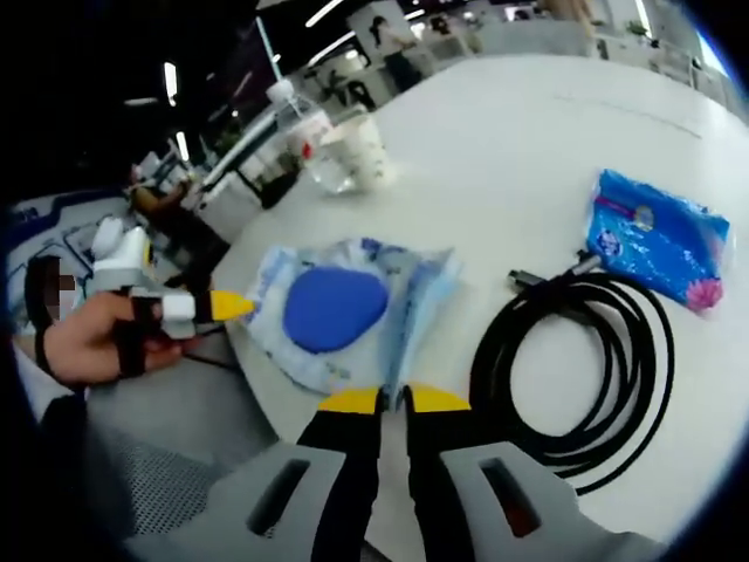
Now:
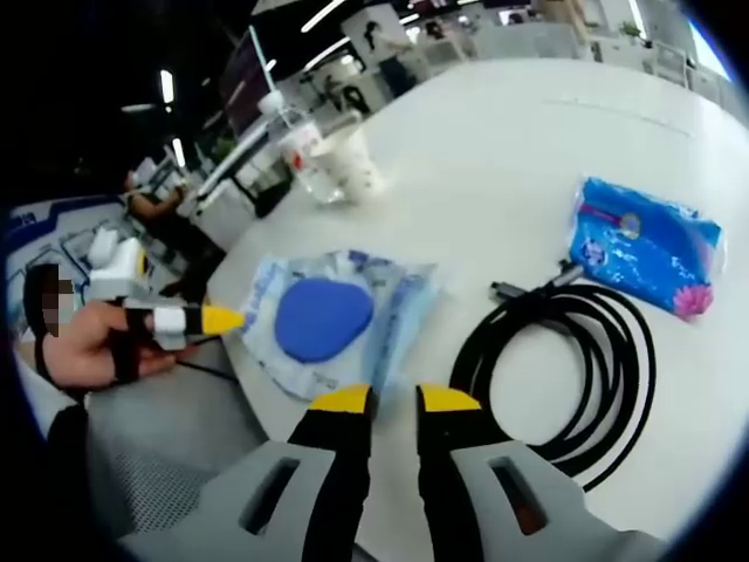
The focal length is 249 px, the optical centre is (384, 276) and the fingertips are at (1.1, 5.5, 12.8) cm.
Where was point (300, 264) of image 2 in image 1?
[309, 253]
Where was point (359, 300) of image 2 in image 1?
[373, 288]
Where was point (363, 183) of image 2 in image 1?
[374, 172]
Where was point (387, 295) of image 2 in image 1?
[403, 283]
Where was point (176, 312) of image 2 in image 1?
[185, 299]
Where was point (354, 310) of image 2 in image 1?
[367, 299]
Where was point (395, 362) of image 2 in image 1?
[412, 350]
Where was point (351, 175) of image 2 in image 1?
[363, 163]
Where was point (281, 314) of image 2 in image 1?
[290, 303]
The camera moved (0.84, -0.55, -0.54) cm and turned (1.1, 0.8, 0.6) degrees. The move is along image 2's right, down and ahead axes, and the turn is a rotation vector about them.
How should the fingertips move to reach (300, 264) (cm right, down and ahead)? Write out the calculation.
Same point in image 1: (309, 253)
Lens distortion: small
Corrected for the turn = (309, 253) rotated by (-1.1, -0.8, -0.6) degrees = (305, 259)
Shift in x = 305 − 300 = 5 px, too small to triangulate
Depth ≈ 24.7 cm
Right of the camera ≈ -8.8 cm
Down from the camera ≈ -1.3 cm
Offset = (right, down, depth) − fingertips = (-8.8, -1.3, 24.7) − (1.1, 5.5, 12.8) = (-9.9, -6.8, 11.9) cm
Between the fingers? no
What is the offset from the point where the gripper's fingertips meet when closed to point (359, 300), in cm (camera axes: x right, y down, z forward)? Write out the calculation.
Same point in image 1: (373, 288)
Lens distortion: small
Corrected for the turn = (373, 288) rotated by (-1.1, -0.8, -0.6) degrees = (370, 293)
Shift in x = 370 − 359 = 11 px
Pixels from centre = 370 − 384 = -14 px
Depth = (focal length × move right − pixels from centre × move ahead) / shift = (249 × 0.84 − (-14) × (-0.54)) / 11 = (209.16 − 7.56) / 11 = 201.6 / 11 = 18.3 cm
Right of the camera = (x − centre x) × depth / focal length = (359 − 384) × 18.3 / 249 = -1.8 cm
Down from the camera = (y − centre y) × depth / focal length = (300 − 276) × 18.3 / 249 = 1.8 cm
Offset = (right, down, depth) − fingertips = (-1.8, 1.8, 18.3) − (1.1, 5.5, 12.8) = (-2.9, -3.7, 5.5) cm
Between the fingers? no
